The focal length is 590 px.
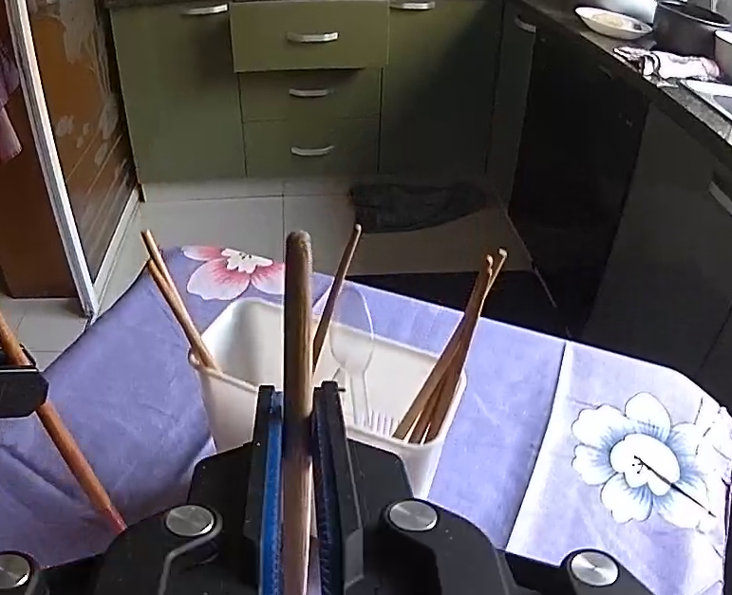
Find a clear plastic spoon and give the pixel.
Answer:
(356,347)

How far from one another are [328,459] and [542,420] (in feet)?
1.390

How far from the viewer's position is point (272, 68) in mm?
1660

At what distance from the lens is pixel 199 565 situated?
2.97 inches

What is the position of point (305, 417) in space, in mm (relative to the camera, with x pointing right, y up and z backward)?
(-12, -25, -118)

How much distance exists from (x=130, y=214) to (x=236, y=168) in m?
0.427

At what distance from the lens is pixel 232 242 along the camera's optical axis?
74.55 inches

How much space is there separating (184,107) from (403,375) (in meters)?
1.759

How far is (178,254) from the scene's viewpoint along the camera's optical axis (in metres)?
0.648

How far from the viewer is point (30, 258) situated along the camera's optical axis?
1.507 metres

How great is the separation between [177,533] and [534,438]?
0.437 metres

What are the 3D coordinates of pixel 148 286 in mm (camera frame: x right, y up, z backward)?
(-233, 11, -600)

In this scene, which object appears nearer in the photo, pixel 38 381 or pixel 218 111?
pixel 38 381

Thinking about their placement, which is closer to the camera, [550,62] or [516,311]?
[550,62]

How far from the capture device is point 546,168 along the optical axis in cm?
158.6

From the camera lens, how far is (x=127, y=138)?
1.925 meters

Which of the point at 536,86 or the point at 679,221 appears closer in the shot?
the point at 679,221

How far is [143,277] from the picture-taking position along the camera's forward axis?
61.6cm
